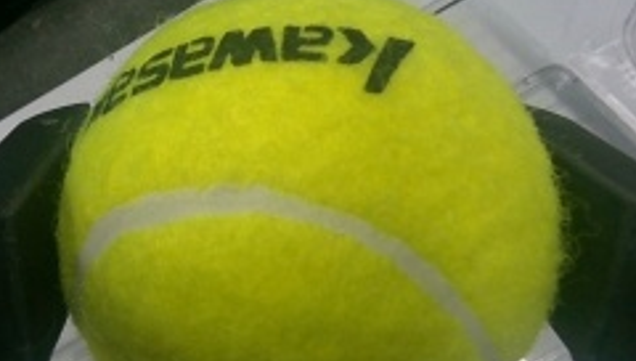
- depth of the surface at (261,253) (meters): 0.058
- the surface at (231,359) distance from viewpoint (meters): 0.061
- the surface at (475,168)/the surface at (35,86) farther from lens: surface at (35,86)
